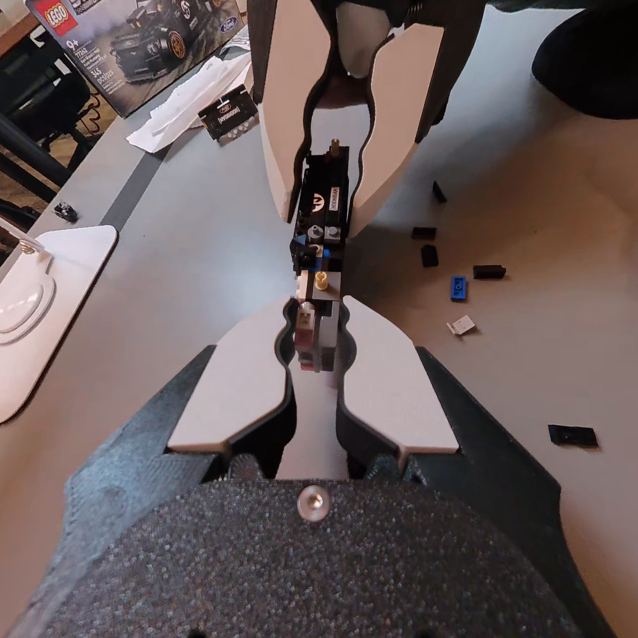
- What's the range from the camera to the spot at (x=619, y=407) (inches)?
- 5.1in
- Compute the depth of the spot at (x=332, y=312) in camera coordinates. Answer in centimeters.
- 12.7cm
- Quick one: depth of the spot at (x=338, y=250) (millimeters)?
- 137mm
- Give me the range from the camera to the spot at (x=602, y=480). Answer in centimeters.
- 12.0cm
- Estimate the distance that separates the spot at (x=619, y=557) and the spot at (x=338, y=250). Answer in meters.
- 0.177m
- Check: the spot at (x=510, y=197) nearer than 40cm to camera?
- Yes
